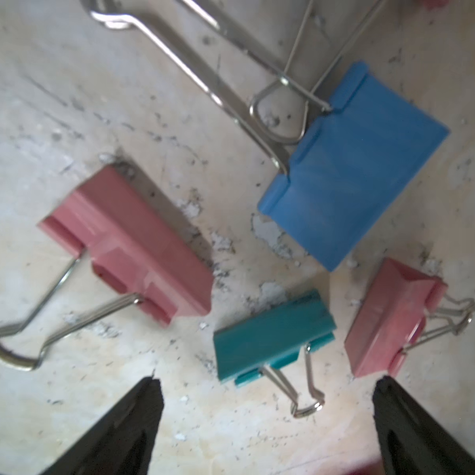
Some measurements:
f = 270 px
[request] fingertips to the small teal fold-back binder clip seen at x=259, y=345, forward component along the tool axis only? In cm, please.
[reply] 1.5 cm.
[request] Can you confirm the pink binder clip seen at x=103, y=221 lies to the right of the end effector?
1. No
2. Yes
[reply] 1. No
